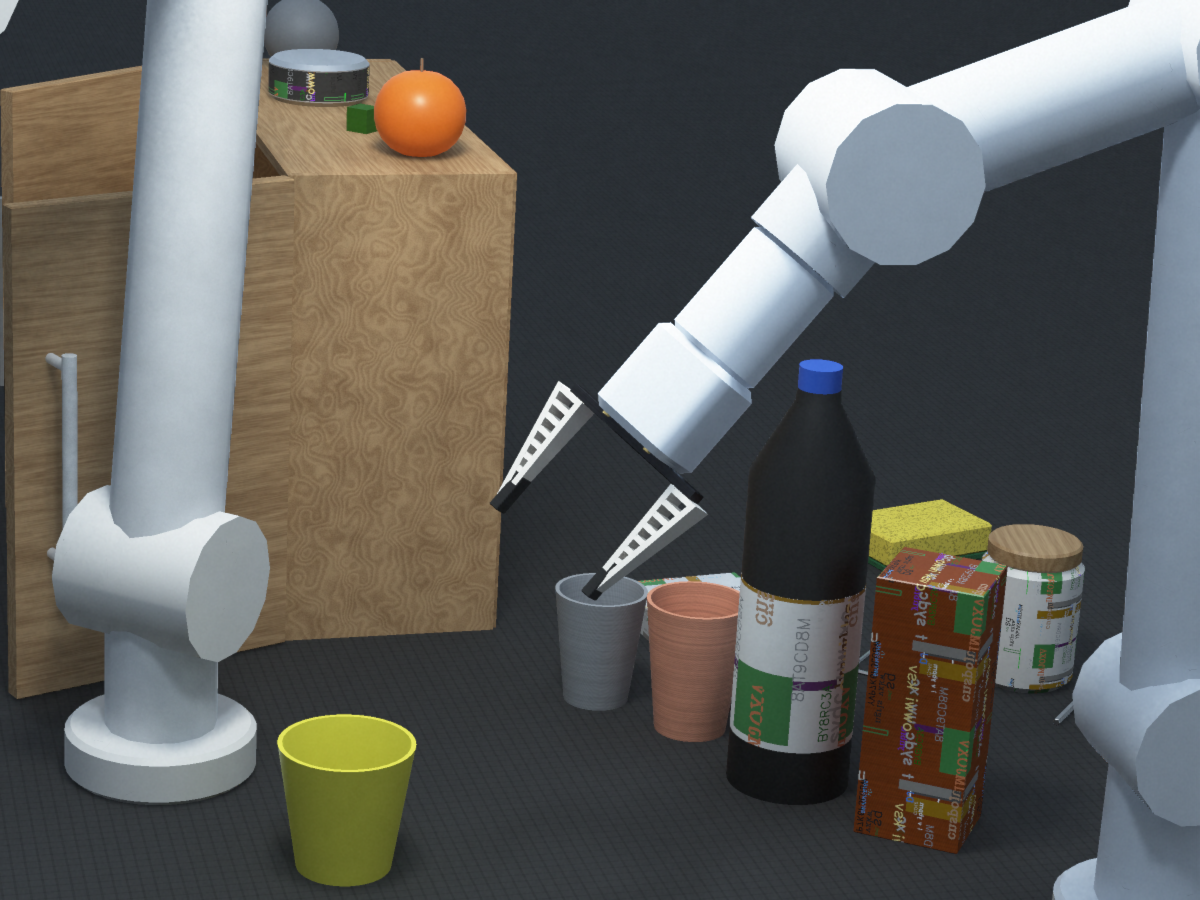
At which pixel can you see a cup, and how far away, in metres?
(692,658), 2.028 metres

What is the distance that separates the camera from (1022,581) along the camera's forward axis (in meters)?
2.148

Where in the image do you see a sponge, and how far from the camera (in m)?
[926, 531], 2.434 m

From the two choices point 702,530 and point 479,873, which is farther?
point 702,530

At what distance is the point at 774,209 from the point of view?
5.163ft

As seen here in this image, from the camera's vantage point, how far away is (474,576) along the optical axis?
222.6cm

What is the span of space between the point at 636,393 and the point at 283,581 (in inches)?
26.07

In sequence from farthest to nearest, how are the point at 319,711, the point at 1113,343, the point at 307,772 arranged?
the point at 1113,343 > the point at 319,711 > the point at 307,772

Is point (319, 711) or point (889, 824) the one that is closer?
point (889, 824)

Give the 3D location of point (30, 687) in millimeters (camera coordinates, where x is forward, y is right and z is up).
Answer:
(2060, -422, -176)

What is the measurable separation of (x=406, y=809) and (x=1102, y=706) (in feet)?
1.615

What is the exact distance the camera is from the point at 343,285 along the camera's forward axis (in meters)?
2.120

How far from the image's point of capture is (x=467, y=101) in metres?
4.313

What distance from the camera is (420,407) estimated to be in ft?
7.114

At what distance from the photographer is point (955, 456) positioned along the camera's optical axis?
274.5 centimetres

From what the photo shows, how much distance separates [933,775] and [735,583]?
17.33 inches

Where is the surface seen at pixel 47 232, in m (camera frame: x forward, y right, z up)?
(1.962, -0.390, 0.154)

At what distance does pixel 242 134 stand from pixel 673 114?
251.2cm

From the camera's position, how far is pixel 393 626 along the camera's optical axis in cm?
222.1
